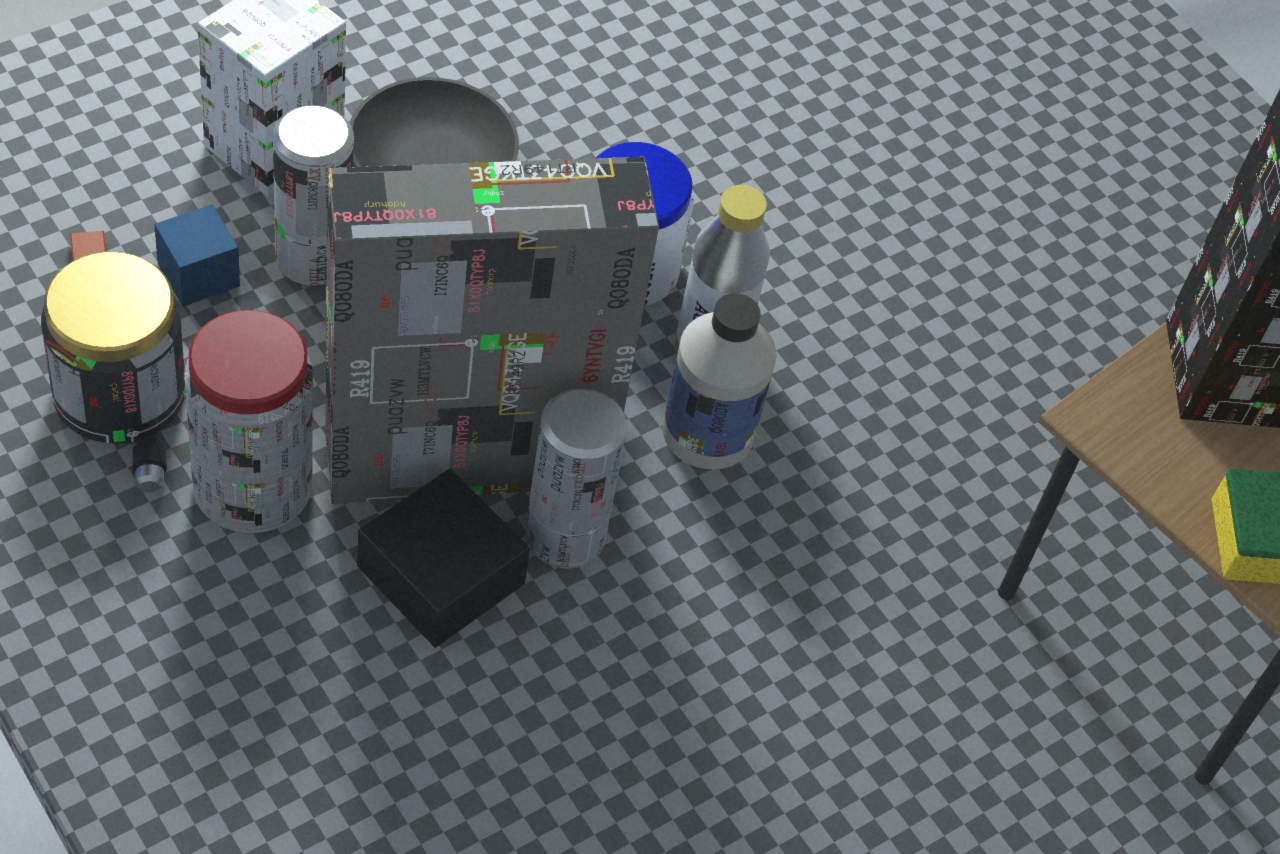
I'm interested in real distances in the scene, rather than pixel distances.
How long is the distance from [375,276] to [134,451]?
0.267 metres

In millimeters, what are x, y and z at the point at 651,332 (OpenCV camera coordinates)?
(8, -67, 1615)

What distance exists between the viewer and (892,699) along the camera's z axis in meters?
1.464

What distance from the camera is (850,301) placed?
5.424 ft

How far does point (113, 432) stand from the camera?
4.891 ft

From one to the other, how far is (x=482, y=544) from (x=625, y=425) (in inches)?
4.88

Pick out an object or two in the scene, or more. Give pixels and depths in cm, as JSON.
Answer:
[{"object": "can", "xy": [306, 187], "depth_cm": 151.5}, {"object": "box", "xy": [475, 313], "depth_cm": 135.6}]

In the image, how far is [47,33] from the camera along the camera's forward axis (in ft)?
5.621

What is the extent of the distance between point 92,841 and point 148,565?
0.632 feet

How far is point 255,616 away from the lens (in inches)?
56.89

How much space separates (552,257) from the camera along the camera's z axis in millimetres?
1324

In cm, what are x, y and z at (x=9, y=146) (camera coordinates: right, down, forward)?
(-45.4, -20.2, 164.5)

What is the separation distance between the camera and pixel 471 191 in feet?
4.314

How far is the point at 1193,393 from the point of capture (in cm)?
135.4

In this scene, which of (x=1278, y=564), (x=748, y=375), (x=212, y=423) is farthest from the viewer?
(x=748, y=375)

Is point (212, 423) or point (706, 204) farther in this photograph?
point (706, 204)

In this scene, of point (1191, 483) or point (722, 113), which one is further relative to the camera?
point (722, 113)

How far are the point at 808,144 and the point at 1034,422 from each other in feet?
0.953
